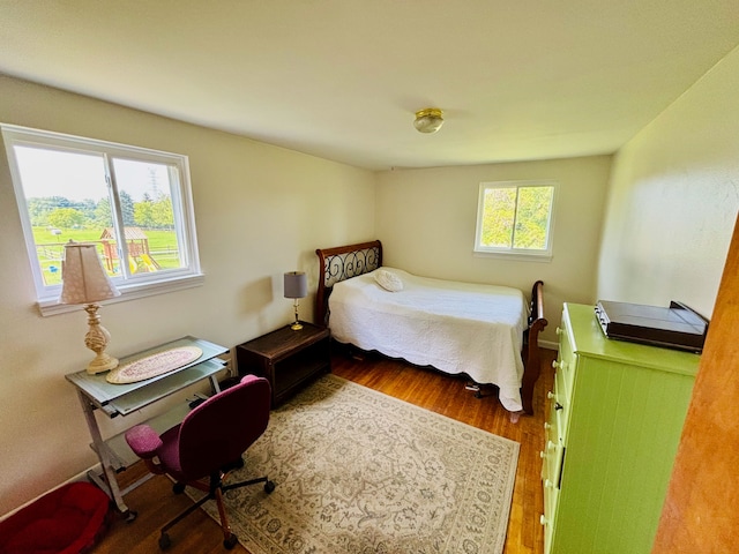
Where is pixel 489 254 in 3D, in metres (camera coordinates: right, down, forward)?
(1.64, -0.31, 3.88)

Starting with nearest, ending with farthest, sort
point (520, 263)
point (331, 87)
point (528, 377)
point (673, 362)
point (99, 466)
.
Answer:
point (673, 362) < point (331, 87) < point (99, 466) < point (528, 377) < point (520, 263)

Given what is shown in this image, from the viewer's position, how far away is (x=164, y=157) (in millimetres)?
2111

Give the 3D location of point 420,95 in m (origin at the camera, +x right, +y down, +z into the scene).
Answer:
(0.29, -1.01, 1.57)

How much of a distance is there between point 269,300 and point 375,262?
205 centimetres

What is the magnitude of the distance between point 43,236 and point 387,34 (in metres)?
2.11

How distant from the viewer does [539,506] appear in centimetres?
167

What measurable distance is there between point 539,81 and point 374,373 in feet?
9.11

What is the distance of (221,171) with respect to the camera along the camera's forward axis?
2418mm

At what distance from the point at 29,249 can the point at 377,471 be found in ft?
7.92

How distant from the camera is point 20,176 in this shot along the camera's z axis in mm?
1514

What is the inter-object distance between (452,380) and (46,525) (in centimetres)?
296

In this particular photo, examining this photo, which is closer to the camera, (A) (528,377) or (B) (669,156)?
(B) (669,156)

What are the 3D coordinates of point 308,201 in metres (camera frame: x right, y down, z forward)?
(-0.71, -0.88, 3.31)

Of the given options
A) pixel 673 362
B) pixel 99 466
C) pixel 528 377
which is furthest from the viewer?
pixel 528 377

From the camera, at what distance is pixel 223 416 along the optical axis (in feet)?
4.33

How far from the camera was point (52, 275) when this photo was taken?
1.66m

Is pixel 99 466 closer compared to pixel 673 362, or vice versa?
pixel 673 362

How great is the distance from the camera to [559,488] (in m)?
1.12

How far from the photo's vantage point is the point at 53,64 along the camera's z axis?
1275 mm

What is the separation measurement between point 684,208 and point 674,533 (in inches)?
55.6

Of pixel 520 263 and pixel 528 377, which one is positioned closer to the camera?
pixel 528 377

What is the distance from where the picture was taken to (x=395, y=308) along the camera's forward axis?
9.91 ft
